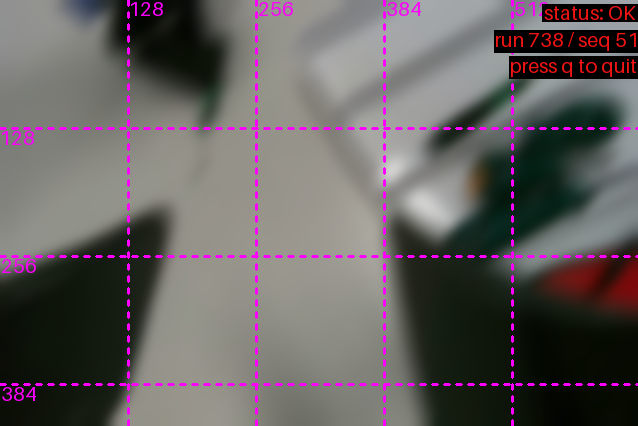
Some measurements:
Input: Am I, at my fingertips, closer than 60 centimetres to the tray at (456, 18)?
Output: Yes.
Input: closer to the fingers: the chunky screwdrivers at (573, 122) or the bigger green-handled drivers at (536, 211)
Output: The bigger green-handled drivers.
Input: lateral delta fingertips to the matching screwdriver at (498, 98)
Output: 16.4 centimetres to the right.
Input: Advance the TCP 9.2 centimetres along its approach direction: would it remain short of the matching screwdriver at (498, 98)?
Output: Yes.
